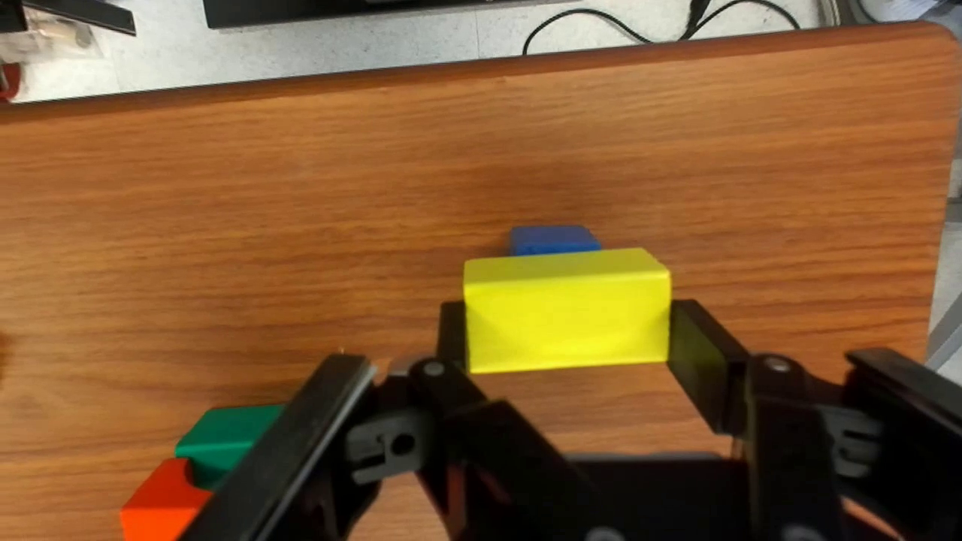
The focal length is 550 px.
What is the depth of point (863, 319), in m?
0.226
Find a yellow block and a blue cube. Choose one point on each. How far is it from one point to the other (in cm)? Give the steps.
Yellow block: pixel (566, 309), depth ≈ 16.5 cm
Blue cube: pixel (546, 239), depth ≈ 19.9 cm
Offset across the image ≈ 2.3 cm
Depth offset = 19.9 - 16.5 = 3.4 cm
Total distance = √(offset across the image² + depth offset²) = √(2.3² + 3.4²) = 4.1 cm
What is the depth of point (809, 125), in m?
0.207
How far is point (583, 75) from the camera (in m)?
0.204
